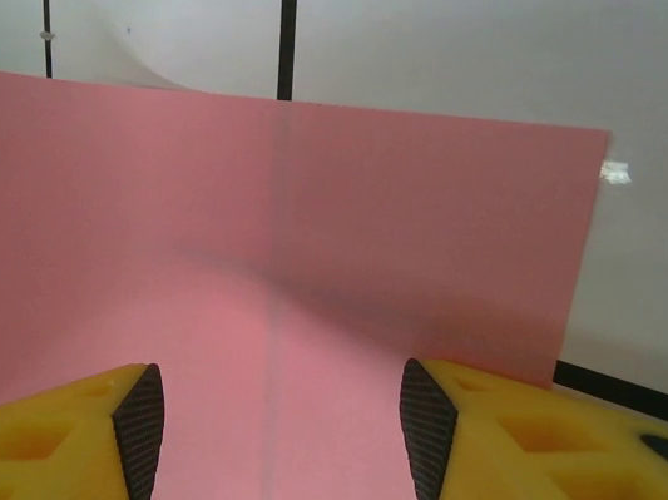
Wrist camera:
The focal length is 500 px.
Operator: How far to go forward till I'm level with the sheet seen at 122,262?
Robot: approximately 5.7 cm
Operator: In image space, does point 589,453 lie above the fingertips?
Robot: no
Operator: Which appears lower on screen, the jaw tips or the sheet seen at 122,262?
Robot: the jaw tips
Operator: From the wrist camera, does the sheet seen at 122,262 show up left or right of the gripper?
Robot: left
